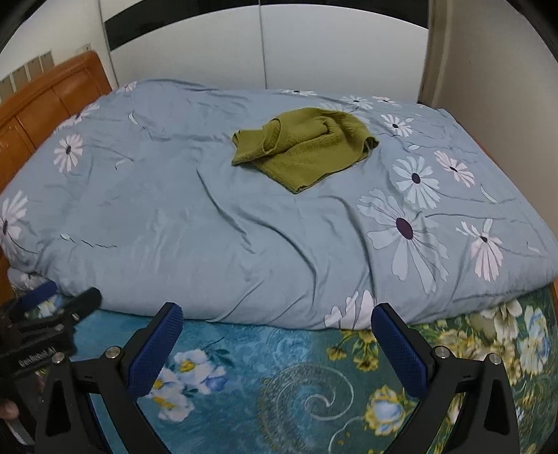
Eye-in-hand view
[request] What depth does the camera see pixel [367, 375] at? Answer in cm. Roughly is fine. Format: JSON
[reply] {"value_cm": 29}
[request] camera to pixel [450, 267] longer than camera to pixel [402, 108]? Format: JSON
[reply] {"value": false}
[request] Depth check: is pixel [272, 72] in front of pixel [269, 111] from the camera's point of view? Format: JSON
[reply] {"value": false}
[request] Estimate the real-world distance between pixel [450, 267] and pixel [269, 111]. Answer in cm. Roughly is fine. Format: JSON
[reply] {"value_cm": 85}
